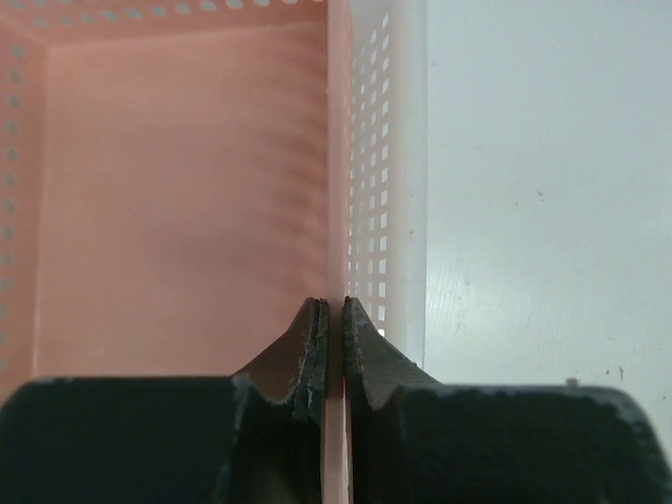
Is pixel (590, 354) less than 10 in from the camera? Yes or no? No
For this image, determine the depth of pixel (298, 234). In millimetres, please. Its depth is about 239 mm.
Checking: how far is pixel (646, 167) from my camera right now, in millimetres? Around 432 mm.
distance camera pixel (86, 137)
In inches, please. 10 in from the camera.
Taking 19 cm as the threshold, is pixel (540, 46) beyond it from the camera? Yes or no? Yes
